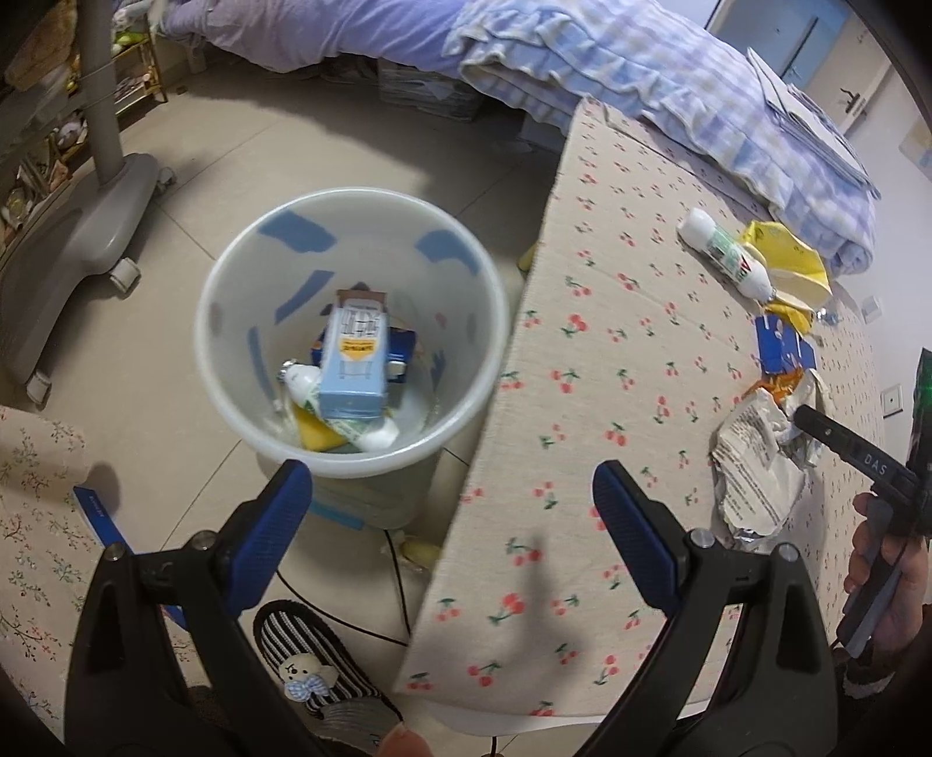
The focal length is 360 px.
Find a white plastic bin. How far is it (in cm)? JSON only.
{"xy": [269, 290], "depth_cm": 24.4}
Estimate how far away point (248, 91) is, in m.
0.756
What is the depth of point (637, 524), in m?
0.077
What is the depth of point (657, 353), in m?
0.206
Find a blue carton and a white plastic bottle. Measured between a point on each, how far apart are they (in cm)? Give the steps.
Blue carton: pixel (354, 390), depth ≈ 24.6 cm
White plastic bottle: pixel (700, 232), depth ≈ 23.9 cm
Offset in the image plane ≈ 31.2 cm
Depth offset = 24.6 − 23.9 = 0.7 cm
Distance = √(offset in the image plane² + depth offset²) = √(31.2² + 0.7²) = 31.2 cm
